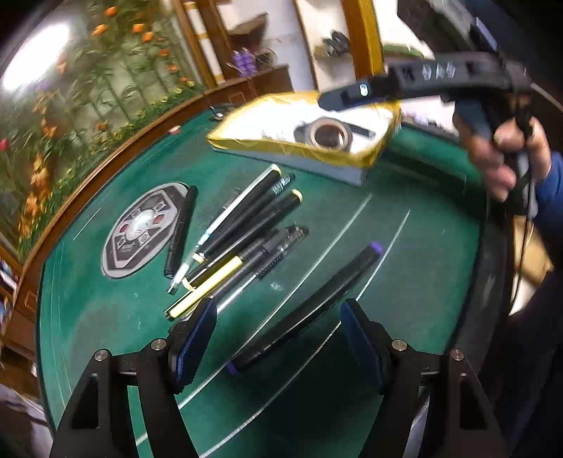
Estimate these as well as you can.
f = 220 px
The camera's distance to the surface at (177, 121) comes out to 1100 mm.
The range from the camera to the surface at (146, 246) is 264 mm.
Comparing how far the surface at (142, 147) and the surface at (444, 348) are from the camera, the farther is the surface at (142, 147).
From the viewpoint of this photo, the surface at (126, 147) is 936 mm away.
Out of the surface at (145, 344) and the surface at (338, 348), closest to the camera is the surface at (338, 348).
The surface at (146, 246) and the surface at (338, 348) are 269 mm apart.
